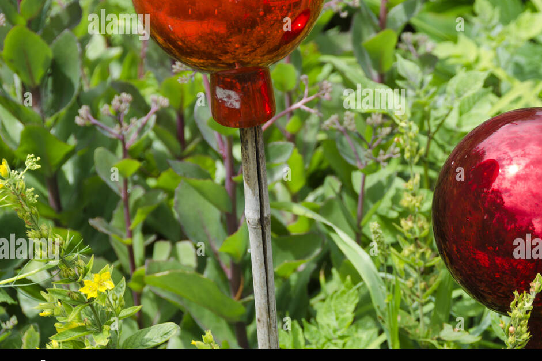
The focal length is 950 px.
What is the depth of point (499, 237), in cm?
53.1
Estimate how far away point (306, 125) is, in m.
0.92
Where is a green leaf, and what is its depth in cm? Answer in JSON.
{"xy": [352, 256], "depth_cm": 70.2}
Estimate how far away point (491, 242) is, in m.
0.53
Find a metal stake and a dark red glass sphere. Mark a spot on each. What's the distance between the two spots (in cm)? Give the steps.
Metal stake: at (260, 235), depth ≈ 58.9 cm
Dark red glass sphere: at (538, 211), depth ≈ 52.4 cm
Gap across the image ≈ 16.2 cm
Depth gap = 58.9 - 52.4 = 6.5 cm
Distance = sqrt(gap across the image^2 + depth gap^2) = sqrt(16.2^2 + 6.5^2) = 17.5 cm
